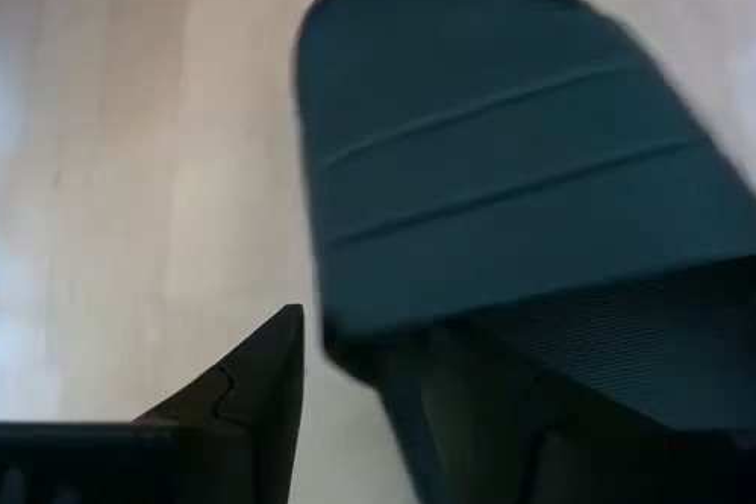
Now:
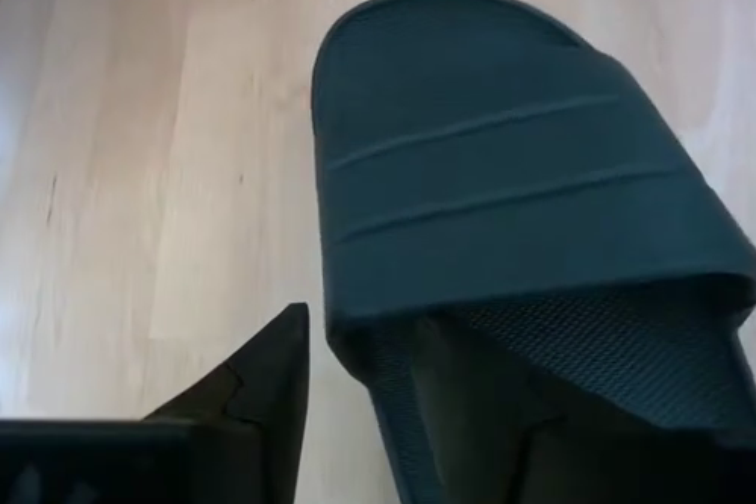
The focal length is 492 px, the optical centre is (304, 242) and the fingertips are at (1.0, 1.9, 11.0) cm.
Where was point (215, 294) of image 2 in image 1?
[231, 252]
